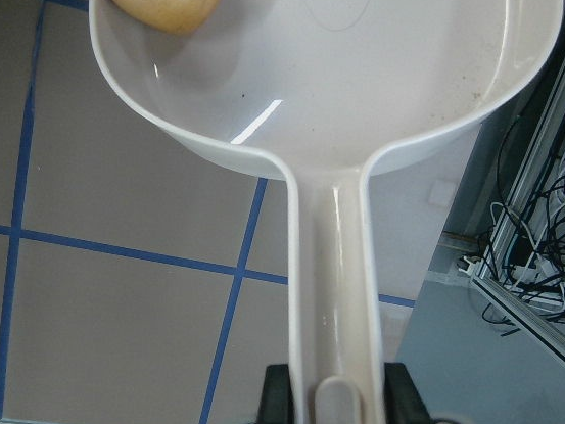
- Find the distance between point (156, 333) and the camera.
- Approx. 56 cm.
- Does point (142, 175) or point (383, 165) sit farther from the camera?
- Point (142, 175).
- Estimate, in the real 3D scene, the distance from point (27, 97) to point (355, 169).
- Approx. 41 cm.
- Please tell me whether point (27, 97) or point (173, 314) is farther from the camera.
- Point (173, 314).
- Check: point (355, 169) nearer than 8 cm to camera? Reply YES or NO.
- NO.
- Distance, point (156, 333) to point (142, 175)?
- Approx. 19 cm.
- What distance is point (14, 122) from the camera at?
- Approx. 47 cm.
